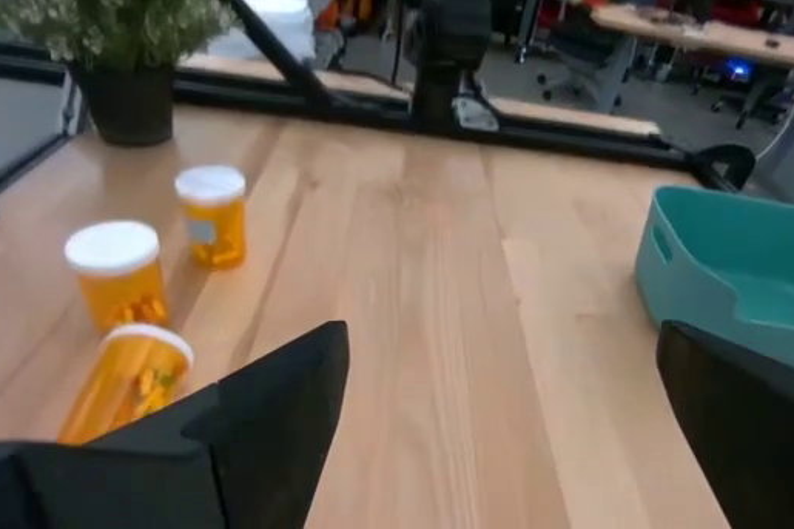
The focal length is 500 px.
If you had to move the small potted green plant by hand to line it up with the gripper, which sideways direction in the image would you move it?
=> right
Does the white cap at [110, 249] have to be shifted right or left in the frame to come in line with the gripper?
=> right
robot gripper, avoid the small potted green plant: which vertical image direction?
=> down
On screen, relative to the white cap at [110, 249], is the small potted green plant up or down?
=> up
